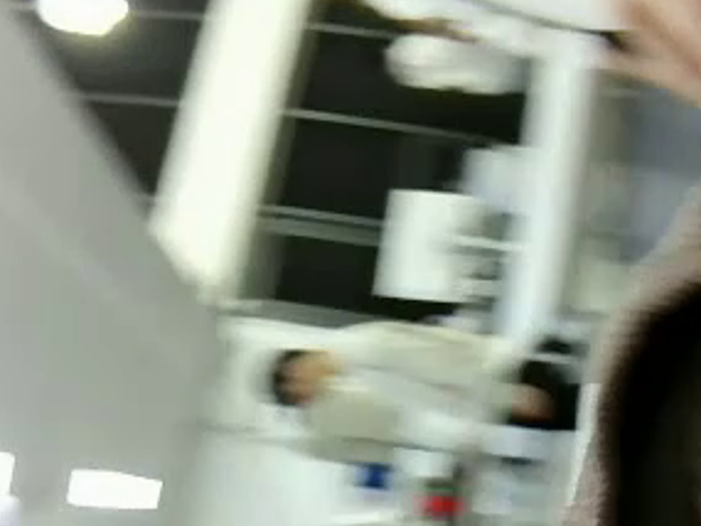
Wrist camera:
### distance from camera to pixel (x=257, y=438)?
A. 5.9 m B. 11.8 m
A

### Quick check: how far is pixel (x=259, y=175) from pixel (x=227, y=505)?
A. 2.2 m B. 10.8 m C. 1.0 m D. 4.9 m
A

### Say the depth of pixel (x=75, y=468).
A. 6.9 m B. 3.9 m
B

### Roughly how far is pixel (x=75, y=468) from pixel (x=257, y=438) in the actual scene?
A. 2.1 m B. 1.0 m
A

